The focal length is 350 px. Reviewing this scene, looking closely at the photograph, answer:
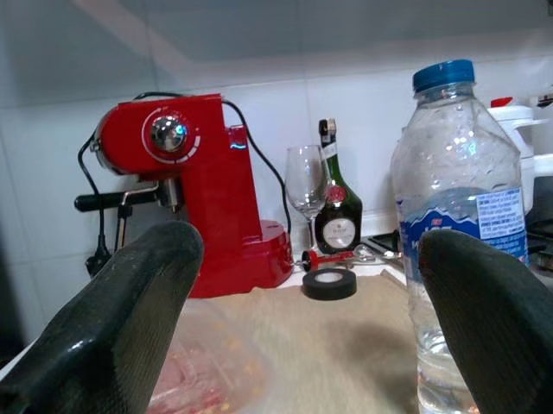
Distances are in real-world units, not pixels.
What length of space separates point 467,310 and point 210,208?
1.413ft

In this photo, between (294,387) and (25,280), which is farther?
(25,280)

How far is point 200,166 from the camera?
0.481 meters

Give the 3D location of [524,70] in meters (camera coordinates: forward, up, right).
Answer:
(0.823, 0.319, 0.574)

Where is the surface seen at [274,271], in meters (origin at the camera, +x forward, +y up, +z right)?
(0.507, -0.093, -0.007)

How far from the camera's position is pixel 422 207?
172mm

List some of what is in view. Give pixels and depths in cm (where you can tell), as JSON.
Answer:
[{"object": "wine glass", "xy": [303, 185]}, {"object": "red coffee machine", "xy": [198, 191], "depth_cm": 48.2}, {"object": "dark bottle", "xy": [336, 216], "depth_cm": 60.1}]

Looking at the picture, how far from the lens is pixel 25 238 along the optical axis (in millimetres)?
645

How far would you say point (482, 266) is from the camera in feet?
0.239

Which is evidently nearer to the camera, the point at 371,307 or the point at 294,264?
the point at 371,307

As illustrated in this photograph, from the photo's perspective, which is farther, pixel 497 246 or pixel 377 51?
pixel 377 51

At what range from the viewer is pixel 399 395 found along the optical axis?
248mm

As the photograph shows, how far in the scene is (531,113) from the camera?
0.495 metres

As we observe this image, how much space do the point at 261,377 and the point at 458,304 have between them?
0.800 feet

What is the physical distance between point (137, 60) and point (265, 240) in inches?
16.27

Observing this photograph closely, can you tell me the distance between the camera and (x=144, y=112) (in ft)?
1.500

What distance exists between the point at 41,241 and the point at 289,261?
465 millimetres

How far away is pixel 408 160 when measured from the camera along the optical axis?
0.579 ft
